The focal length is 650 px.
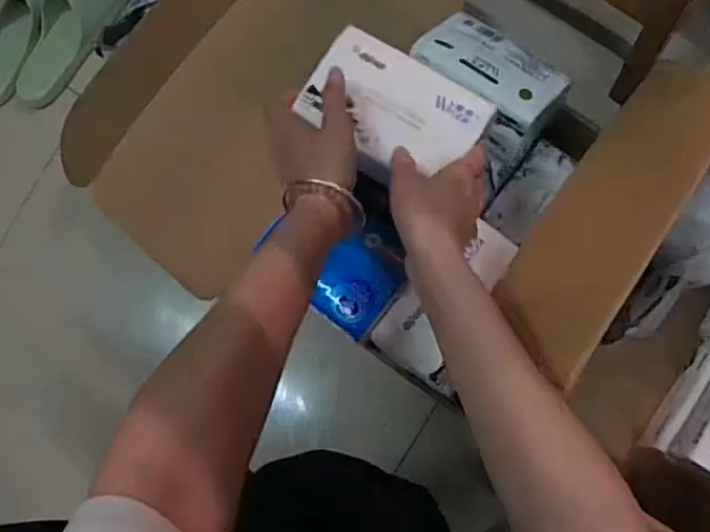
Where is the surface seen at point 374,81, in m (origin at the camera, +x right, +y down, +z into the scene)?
(0.011, -0.143, 0.490)

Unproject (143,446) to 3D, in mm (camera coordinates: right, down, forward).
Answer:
(-97, 77, 271)

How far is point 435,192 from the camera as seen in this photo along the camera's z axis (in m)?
0.419

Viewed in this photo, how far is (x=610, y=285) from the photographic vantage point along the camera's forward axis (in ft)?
1.359

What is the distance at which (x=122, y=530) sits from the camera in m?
0.236

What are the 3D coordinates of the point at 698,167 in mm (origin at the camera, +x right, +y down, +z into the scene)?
(245, -76, 418)

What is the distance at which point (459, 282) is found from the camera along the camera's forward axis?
1.263 ft

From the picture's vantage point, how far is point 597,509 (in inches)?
10.99

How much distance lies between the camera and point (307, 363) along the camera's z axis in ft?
2.322

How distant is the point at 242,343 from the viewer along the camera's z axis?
1.067ft

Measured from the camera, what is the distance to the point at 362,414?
0.670m

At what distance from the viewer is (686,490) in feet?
1.816
